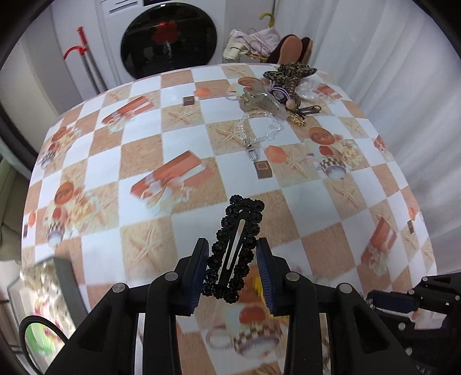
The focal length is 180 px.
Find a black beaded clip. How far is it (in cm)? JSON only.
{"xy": [218, 284], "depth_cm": 11.1}
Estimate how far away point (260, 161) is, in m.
0.225
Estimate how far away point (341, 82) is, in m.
0.498
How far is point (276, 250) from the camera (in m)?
0.180
